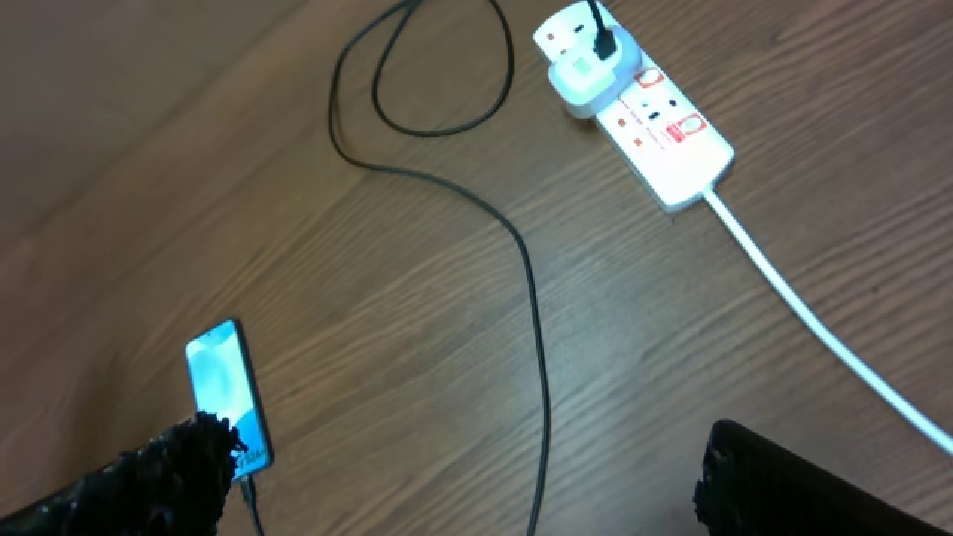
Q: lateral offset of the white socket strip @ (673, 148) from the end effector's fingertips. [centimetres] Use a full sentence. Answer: Taken left-right from the claw, the white socket strip @ (673, 148) is located 15.3 centimetres right.
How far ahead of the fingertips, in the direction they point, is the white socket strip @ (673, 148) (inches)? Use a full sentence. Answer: The along-axis distance from the fingertips to the white socket strip @ (673, 148) works out to 12.0 inches.
